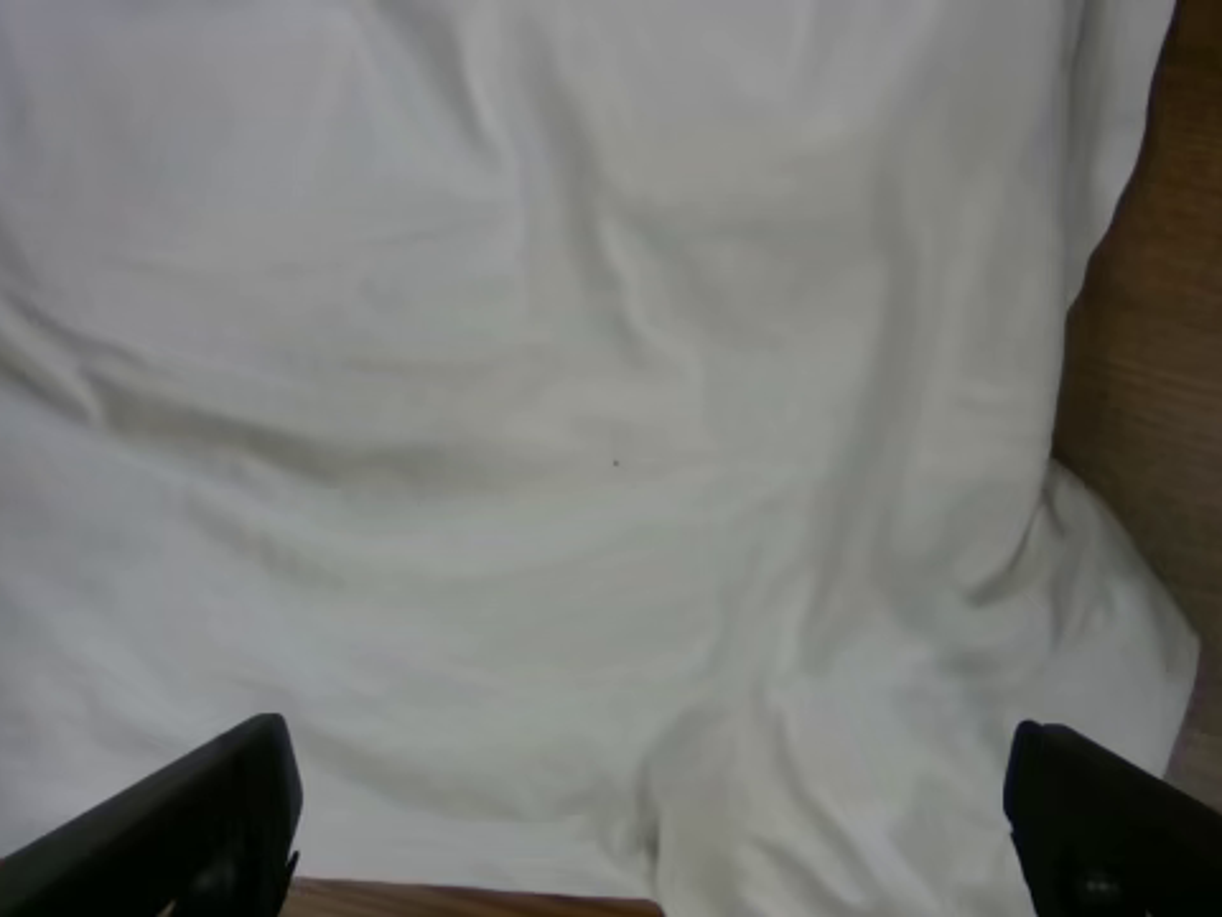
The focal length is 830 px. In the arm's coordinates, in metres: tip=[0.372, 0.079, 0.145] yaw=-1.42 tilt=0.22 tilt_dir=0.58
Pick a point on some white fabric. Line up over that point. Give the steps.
White fabric: pixel (464, 334)
Going straight down, the gripper lands at: (720, 454)
Error right in the image ≈ -0.077 m
Error up in the image ≈ 0.034 m
Image right, in the arm's axes = (cos(yaw), sin(yaw)) = (cos(-1.42), sin(-1.42)) = (0.150, -0.989)
Image up, in the arm's axes = (-sin(yaw), cos(yaw)) = (0.989, 0.150)
Move = error right * image right + error up * image up = -0.077 * (0.150, -0.989) + 0.034 * (0.989, 0.150) = (0.022, 0.081) m
Target = tip + move = (0.372, 0.079) + (0.022, 0.081) = (0.394, 0.160) m
Distance to move = sqrt(0.022^2 + 0.081^2) = 0.084 m
Lined up before the move (within 0.02 m)? 0.084 >= 0.02, so no
